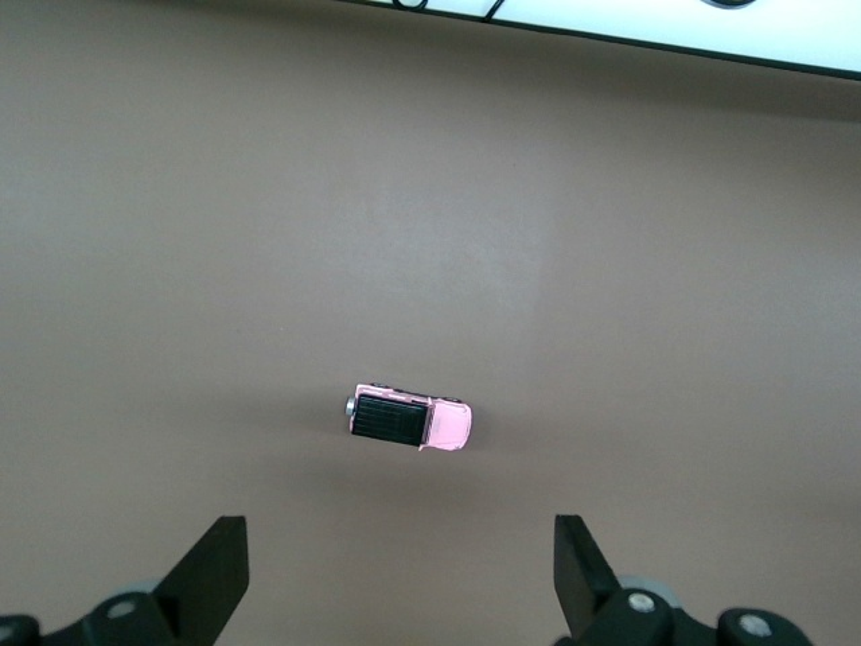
(1) Suppose you drive the end effector forward by 600 millimeters. Would you still come up short of the pink jeep toy at <386, 413>?
Solution: No
(2) How far left/right must the TCP travel to sit in line with the pink jeep toy at <386, 413>? Measure in mm.
Solution: Left 38 millimeters
